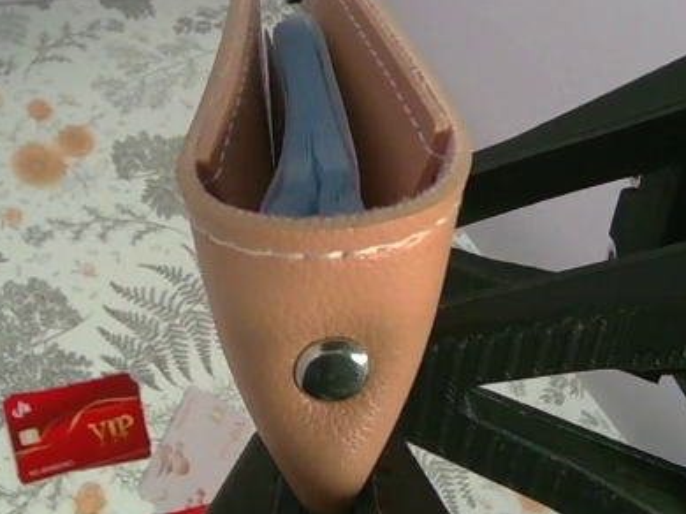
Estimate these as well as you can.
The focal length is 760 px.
Cutting the print down the middle and keeping only the right piece, would you still have most of the pale VIP card seen at (210, 432)? no
If a strip of tape covers one side edge of the picture far enough to hide the pale VIP card seen at (210, 432) but not the metal stud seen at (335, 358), which edge is it on: left or right? left
If motion from the red card seen at (76, 426)'s position to the metal stud's position continued one more equal step, would it end up to the left or right of the metal stud? right
If each half of the frame held a separate inventory, which half's inventory, left or right, would be missing the red card seen at (76, 426)? right
If the camera may only move in a straight line, which of the metal stud or the pale VIP card seen at (210, 432) is the longer trip to bump? the pale VIP card
